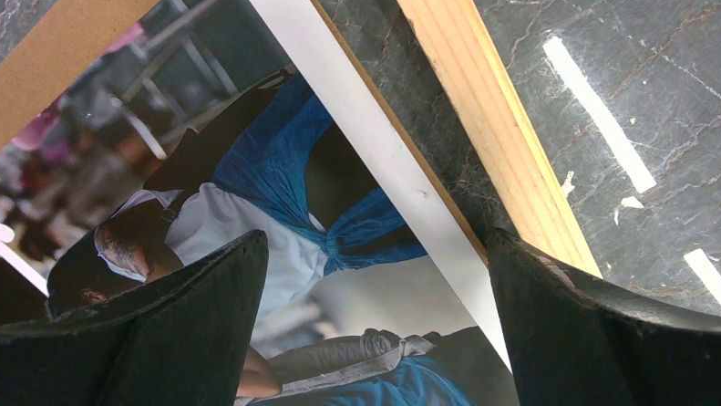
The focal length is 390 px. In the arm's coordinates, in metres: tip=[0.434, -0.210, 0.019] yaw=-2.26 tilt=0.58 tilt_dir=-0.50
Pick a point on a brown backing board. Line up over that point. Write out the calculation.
Brown backing board: pixel (71, 50)
Spot straight below the gripper: (376, 235)
Gap right in the picture ≈ -0.109 m
Gap up in the picture ≈ 0.068 m
Picture right, in the arm's axes = (cos(yaw), sin(yaw)) = (cos(-2.26), sin(-2.26)) = (-0.636, -0.772)
Picture up, in the arm's axes = (-sin(yaw), cos(yaw)) = (0.772, -0.636)
Move = gap right · picture right + gap up · picture up = -0.109 · (-0.636, -0.772) + 0.068 · (0.772, -0.636) = (0.122, 0.041) m
Goal = tip + move = (0.434, -0.210) + (0.122, 0.041) = (0.556, -0.169) m
Length of the move = √(0.122² + 0.041²) = 0.129 m
Lined up before the move (within 0.02 m)? 0.129 ≥ 0.02, so no
